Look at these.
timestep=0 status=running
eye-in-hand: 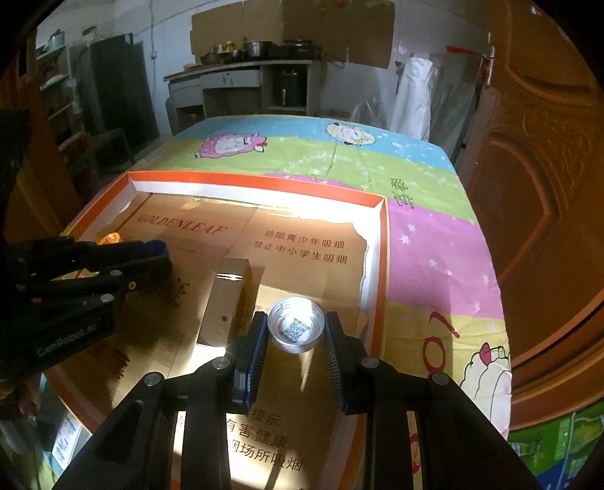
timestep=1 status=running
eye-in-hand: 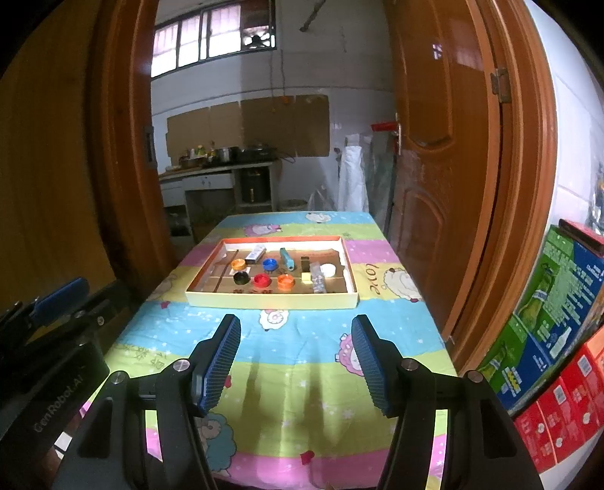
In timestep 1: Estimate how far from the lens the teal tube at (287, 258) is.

47.5 cm

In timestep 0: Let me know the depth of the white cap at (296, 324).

11.7 cm

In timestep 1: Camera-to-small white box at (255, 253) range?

53.3 cm

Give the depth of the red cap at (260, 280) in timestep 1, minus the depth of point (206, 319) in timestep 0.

32.8 cm

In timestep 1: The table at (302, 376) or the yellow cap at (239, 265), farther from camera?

The yellow cap

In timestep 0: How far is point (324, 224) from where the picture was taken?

19.6 cm

